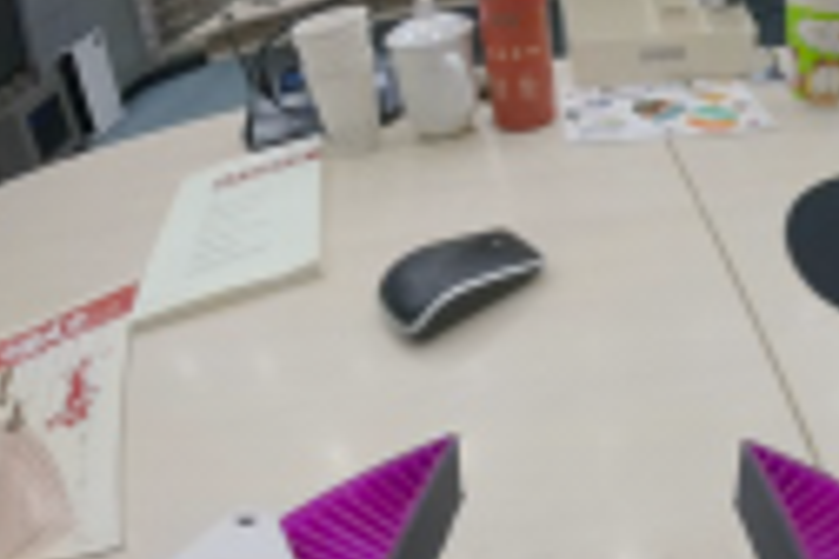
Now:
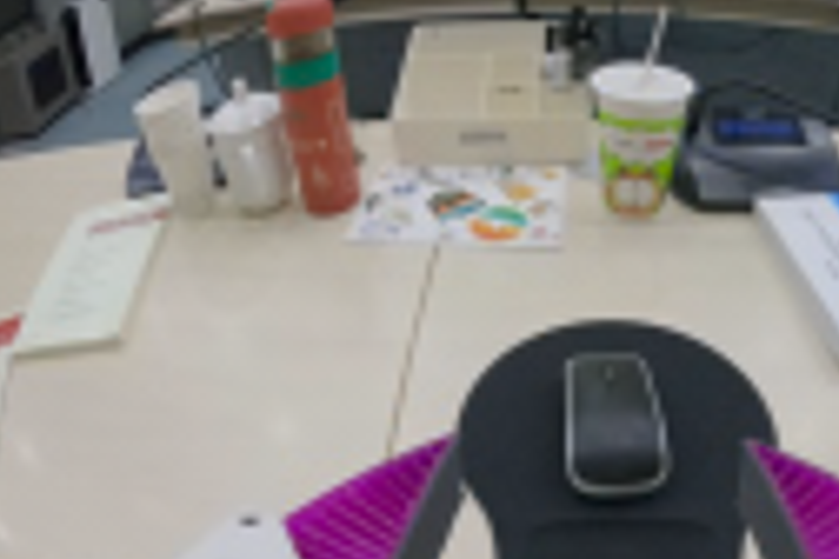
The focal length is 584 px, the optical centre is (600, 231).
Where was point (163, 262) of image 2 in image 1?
[340, 194]
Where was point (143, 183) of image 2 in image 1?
[269, 137]
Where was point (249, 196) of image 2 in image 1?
[436, 118]
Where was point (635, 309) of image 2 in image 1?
out of view
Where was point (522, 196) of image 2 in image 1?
[717, 98]
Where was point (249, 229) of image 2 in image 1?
[438, 152]
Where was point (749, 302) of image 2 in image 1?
out of view
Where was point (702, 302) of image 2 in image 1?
out of view
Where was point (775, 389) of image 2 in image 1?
out of view
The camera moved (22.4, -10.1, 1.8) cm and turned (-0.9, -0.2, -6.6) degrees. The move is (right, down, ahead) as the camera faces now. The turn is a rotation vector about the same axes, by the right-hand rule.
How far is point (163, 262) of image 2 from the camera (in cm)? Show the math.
In image 1: (340, 194)
Lens distortion: too large to triangulate
Estimated depth: about 47.7 cm
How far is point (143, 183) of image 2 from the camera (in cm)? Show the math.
In image 1: (269, 137)
Lens distortion: too large to triangulate
Estimated depth: about 57.1 cm
